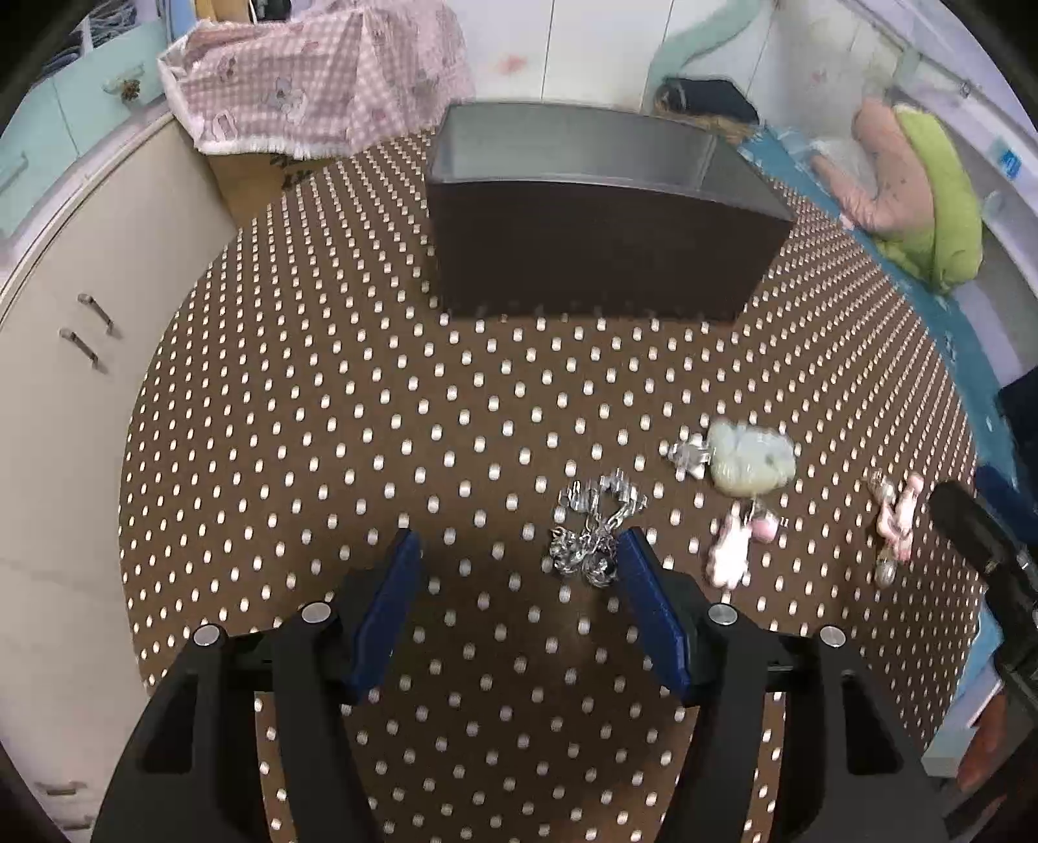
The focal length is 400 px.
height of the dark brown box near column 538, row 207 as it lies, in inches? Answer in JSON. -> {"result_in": 2.8}
